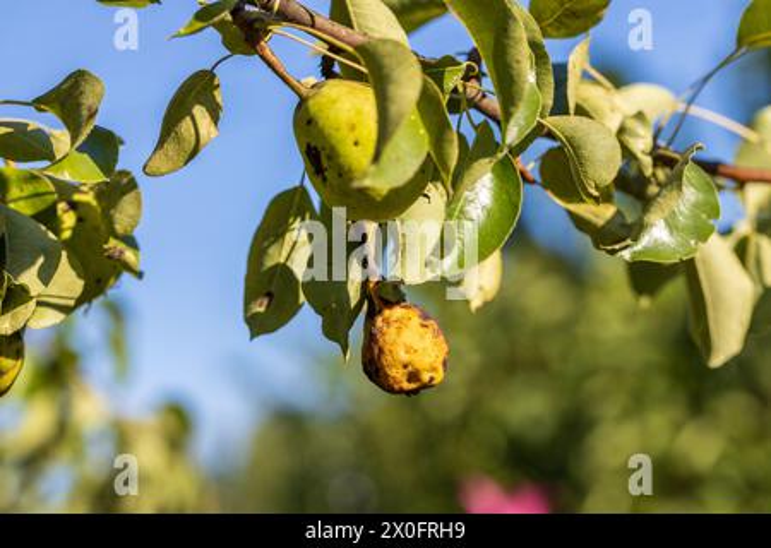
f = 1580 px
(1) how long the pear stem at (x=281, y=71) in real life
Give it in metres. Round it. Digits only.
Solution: 0.03
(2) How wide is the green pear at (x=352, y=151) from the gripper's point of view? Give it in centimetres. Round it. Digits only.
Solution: 6
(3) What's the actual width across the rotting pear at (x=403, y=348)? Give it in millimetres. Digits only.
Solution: 35
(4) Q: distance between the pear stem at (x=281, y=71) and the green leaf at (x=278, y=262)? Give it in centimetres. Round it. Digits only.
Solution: 11
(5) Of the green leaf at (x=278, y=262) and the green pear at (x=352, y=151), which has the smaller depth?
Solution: green pear
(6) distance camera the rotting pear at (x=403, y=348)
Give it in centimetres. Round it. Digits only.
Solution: 64
